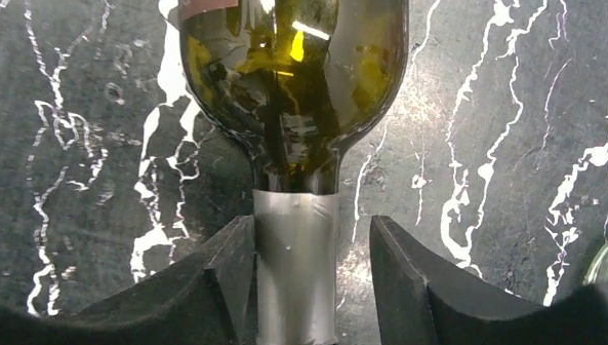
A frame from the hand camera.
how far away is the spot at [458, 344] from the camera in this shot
0.061 m.

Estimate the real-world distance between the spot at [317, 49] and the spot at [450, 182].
0.109 m.

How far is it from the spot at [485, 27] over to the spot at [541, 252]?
0.107 m.

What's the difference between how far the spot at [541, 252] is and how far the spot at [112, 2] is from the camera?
0.028 m.

